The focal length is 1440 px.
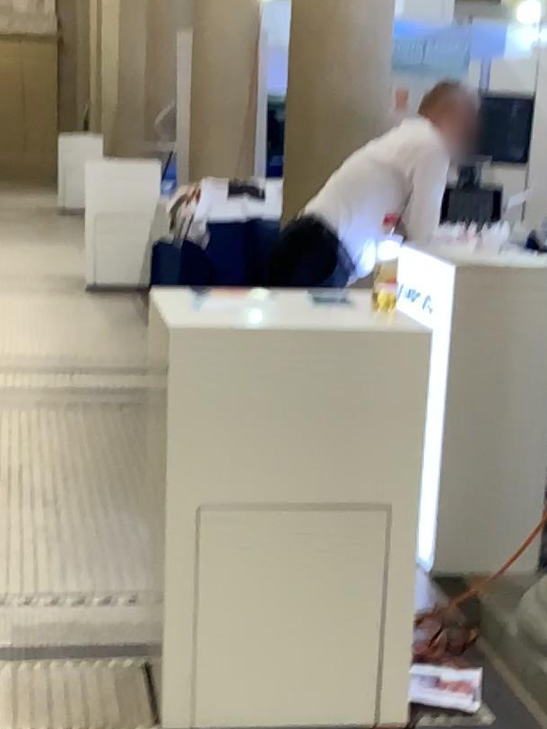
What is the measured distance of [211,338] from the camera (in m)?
3.19

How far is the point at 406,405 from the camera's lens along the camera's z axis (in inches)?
128

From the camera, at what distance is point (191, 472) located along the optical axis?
3.19 meters

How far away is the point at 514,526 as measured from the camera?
4583 millimetres

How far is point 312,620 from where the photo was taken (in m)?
3.34

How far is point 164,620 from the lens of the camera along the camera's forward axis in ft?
10.7

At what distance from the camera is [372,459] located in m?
3.26

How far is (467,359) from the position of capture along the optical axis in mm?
4565

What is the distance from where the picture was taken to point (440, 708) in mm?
3737
